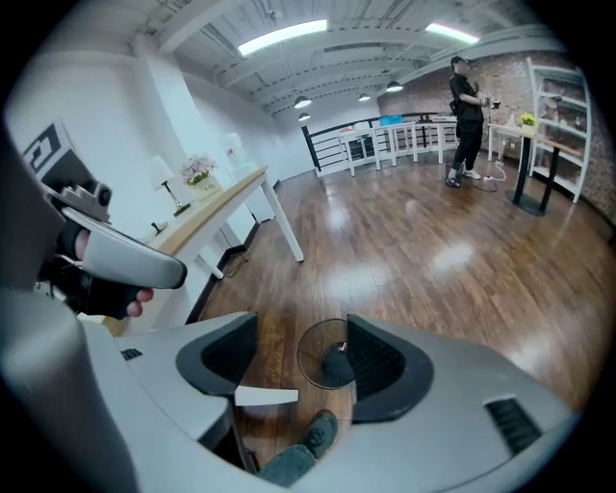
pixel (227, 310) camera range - 40.0 in
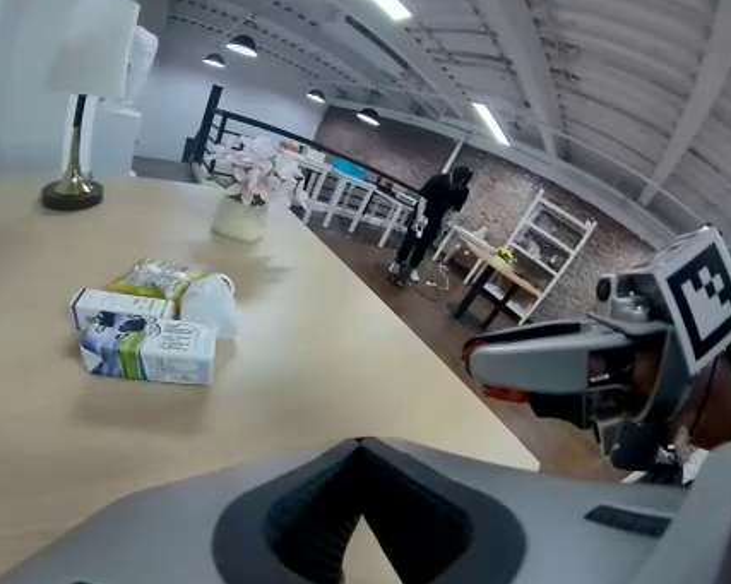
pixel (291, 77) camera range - 194.7 in
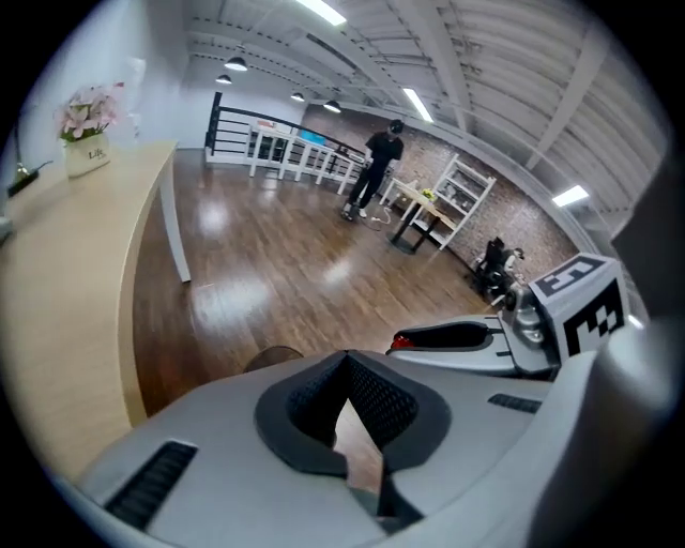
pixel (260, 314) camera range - 32.5 in
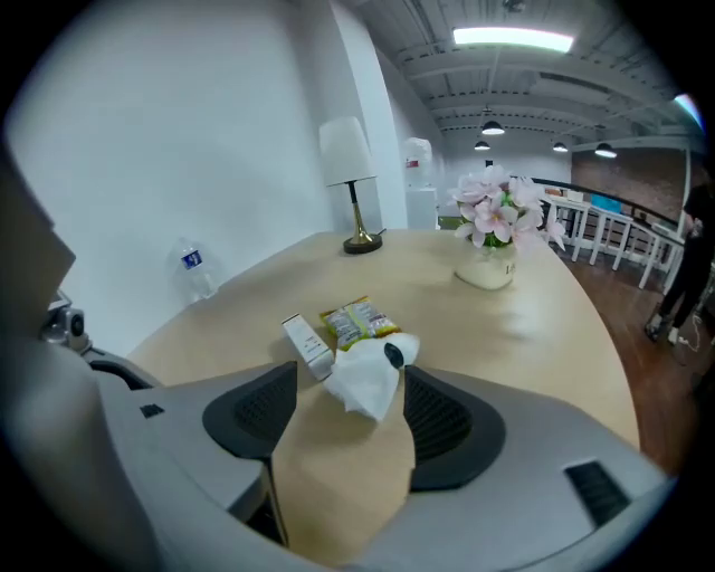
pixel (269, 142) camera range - 22.7 in
